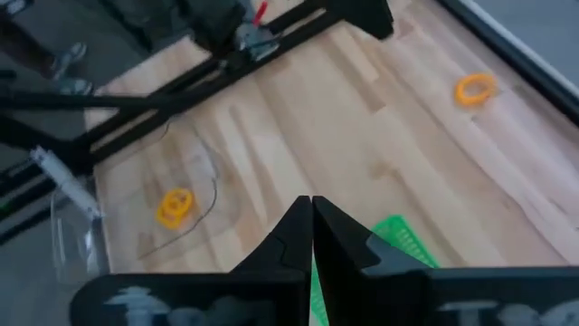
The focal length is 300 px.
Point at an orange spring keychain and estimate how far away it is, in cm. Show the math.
Position in the image: (177, 203)
Opposite edges: (162, 224), (187, 190)
Span in pixels = sqrt((187 - 162)**2 + (224 - 190)**2) = 42 px
Physical span ~ 7.1 cm
Depth = focal length * physical span / span in pixels = 300 * 7.1 / 42 = 50.7 cm
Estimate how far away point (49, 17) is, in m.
2.235
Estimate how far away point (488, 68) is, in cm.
44.4
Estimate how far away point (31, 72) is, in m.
2.075
